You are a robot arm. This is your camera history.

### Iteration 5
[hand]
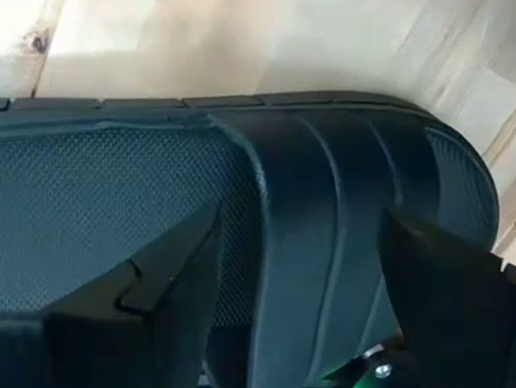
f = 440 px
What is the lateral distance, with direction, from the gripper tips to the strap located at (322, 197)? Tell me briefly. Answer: Around 0.004 metres to the right.

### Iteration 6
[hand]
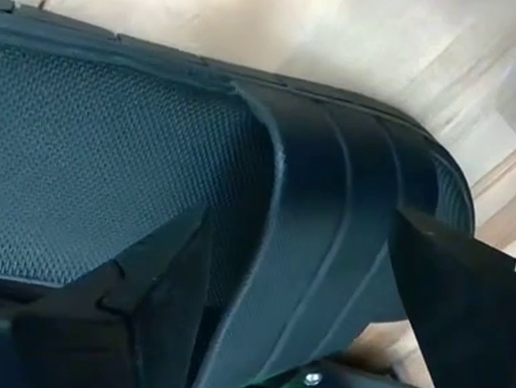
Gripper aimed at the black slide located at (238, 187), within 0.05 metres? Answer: yes
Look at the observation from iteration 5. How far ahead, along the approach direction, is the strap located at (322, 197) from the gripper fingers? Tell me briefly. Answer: 0.012 metres.
